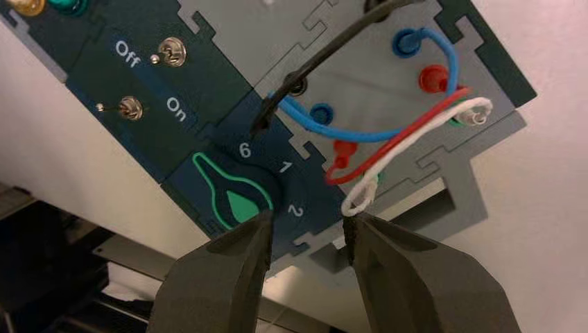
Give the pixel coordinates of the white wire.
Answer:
(412,139)

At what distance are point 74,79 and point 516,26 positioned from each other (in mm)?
313

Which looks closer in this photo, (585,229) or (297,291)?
(585,229)

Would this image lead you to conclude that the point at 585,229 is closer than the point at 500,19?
No

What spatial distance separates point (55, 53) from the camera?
7.96 inches

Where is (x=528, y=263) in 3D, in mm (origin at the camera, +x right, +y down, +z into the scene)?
(214, 87, 264)

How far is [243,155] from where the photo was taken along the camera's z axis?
194 millimetres

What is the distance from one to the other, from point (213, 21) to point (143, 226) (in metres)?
0.293

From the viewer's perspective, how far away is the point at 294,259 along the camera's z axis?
0.705 feet

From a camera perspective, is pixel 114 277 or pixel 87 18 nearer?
pixel 87 18

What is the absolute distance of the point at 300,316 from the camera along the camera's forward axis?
14.73 inches

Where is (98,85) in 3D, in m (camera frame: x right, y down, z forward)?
(-0.134, -0.057, 0.203)

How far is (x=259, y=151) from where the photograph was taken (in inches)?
7.48

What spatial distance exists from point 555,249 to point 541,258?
0.013 metres

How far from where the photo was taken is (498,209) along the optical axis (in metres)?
0.254

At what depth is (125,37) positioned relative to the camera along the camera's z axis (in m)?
0.184

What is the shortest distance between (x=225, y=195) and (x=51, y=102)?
293 mm

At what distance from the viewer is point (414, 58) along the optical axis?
149mm
